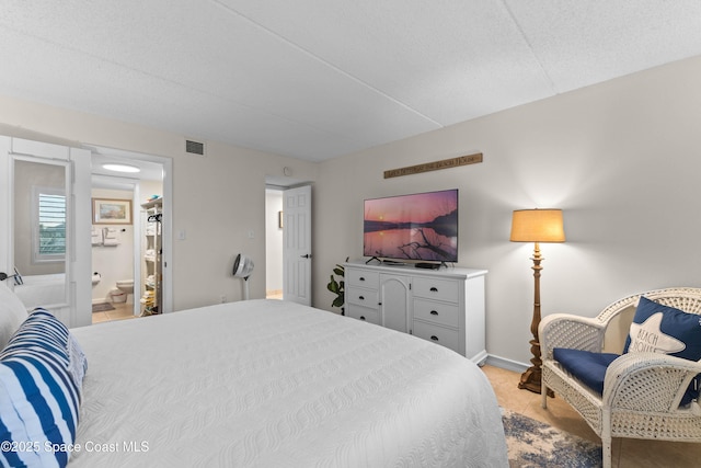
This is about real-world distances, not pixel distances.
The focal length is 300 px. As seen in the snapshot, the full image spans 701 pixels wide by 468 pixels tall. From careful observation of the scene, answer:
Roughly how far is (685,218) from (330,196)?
144 inches

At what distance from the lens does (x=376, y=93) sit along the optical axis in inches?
96.8

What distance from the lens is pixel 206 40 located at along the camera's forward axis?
1.78 meters

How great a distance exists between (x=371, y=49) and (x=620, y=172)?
6.76ft

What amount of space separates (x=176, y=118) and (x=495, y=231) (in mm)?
3349

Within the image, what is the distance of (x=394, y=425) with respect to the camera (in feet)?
3.00

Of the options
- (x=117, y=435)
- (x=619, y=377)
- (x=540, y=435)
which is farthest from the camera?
(x=540, y=435)

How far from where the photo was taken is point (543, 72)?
2.18 m

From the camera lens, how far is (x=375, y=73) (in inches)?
84.7

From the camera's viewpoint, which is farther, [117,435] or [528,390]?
[528,390]

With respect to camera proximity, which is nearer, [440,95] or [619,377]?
[619,377]

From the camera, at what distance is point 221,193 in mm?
3740

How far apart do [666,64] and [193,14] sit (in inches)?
121

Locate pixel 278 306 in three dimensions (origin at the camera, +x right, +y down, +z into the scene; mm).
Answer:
(-564, 568, 2328)

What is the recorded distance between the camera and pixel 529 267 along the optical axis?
2.67 m

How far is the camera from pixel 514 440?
1789 mm

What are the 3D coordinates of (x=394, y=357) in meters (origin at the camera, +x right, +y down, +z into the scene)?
(0.21, 0.57, 1.37)

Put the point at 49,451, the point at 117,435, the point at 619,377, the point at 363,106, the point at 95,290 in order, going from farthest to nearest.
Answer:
the point at 95,290 > the point at 363,106 > the point at 619,377 > the point at 117,435 > the point at 49,451

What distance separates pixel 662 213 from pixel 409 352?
2.13 meters

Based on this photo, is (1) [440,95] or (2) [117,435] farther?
(1) [440,95]

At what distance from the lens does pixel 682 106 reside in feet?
6.63

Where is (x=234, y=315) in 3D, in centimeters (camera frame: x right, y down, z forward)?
(-82, 57, 210)

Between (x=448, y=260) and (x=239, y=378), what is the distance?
2262 mm
